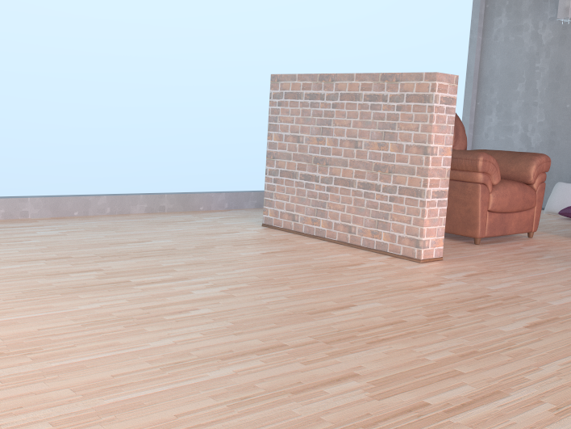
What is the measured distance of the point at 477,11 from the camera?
777 cm

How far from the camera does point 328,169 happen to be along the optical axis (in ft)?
14.9

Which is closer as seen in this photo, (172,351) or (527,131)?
(172,351)

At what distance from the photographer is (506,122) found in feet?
25.1

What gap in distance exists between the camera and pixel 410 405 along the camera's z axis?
1.93 m

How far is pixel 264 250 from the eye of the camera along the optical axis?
4.11 m

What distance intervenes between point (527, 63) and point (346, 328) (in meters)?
5.69

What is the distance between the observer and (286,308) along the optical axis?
2875mm

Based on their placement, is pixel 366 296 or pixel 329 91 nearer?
pixel 366 296

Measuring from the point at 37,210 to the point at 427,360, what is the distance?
332 cm

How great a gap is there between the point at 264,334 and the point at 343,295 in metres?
0.72

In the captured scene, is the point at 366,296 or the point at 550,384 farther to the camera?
the point at 366,296

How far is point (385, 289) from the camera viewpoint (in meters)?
3.31

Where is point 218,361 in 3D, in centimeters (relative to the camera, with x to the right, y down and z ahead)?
(-20, 45, 220)

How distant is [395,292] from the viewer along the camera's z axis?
3272 mm

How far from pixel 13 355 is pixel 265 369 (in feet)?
2.48

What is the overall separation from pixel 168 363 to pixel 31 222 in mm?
2801

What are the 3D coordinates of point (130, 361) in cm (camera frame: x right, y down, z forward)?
(-47, 44, 216)

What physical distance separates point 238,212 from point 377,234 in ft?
5.64

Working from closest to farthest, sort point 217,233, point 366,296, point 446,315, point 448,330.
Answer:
1. point 448,330
2. point 446,315
3. point 366,296
4. point 217,233

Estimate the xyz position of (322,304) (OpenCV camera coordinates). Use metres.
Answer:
(0.15, 0.37, 2.97)

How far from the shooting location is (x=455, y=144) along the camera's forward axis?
5500 mm

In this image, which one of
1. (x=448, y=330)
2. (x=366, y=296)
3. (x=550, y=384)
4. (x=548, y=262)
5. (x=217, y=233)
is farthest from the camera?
(x=217, y=233)
